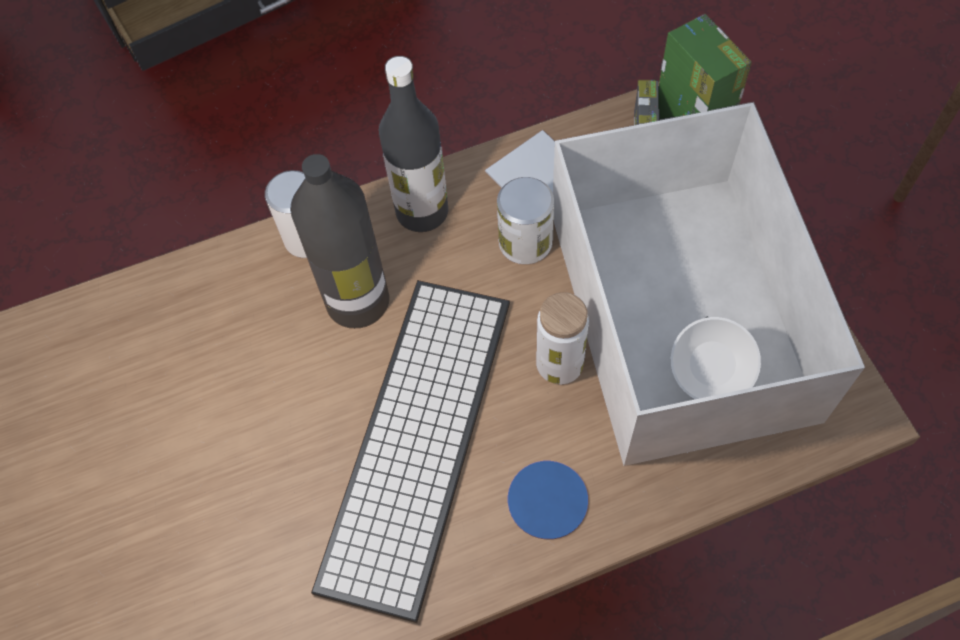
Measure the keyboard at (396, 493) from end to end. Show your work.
True span ≈ 42.9 cm
Endpoints: (364, 608), (456, 289)
Apparent span = √((456 - 364)² + (608 - 289)²) = 332 px
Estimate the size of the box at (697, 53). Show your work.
True span ≈ 12.2 cm
Endpoints: (691, 21), (709, 110)
Apparent span = √((709 - 691)² + (110 - 21)²) = 91 px
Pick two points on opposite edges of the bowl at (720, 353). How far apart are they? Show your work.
True span ≈ 10.6 cm
Endpoints: (671, 364), (757, 346)
Apparent span = √((757 - 671)² + (364 - 346)²) = 88 px
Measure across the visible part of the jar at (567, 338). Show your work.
True span ≈ 5.8 cm
Endpoints: (537, 335), (585, 340)
Apparent span = √((585 - 537)² + (340 - 335)²) = 48 px
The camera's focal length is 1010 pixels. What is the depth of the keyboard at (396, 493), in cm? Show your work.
Distance = focal length × true span / apparent span = 1010 × 42.9 / 332 = 130.5 cm
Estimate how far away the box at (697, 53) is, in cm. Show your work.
Distance = focal length × true span / apparent span = 1010 × 12.2 / 91 = 135.4 cm
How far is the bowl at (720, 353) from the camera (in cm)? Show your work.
Distance = focal length × true span / apparent span = 1010 × 10.6 / 88 = 121.7 cm
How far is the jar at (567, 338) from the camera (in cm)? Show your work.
Distance = focal length × true span / apparent span = 1010 × 5.8 / 48 = 122.0 cm
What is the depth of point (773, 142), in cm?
248.7
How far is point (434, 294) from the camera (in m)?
1.36
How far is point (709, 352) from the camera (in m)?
1.27
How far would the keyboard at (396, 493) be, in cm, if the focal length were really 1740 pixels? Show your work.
Distance = focal length × true span / apparent span = 1740 × 42.9 / 332 = 224.8 cm
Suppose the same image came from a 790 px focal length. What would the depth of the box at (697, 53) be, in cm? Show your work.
Distance = focal length × true span / apparent span = 790 × 12.2 / 91 = 105.9 cm
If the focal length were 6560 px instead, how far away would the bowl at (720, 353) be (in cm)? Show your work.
Distance = focal length × true span / apparent span = 6560 × 10.6 / 88 = 790.2 cm
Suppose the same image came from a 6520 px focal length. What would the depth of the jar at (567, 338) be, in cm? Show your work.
Distance = focal length × true span / apparent span = 6520 × 5.8 / 48 = 787.8 cm
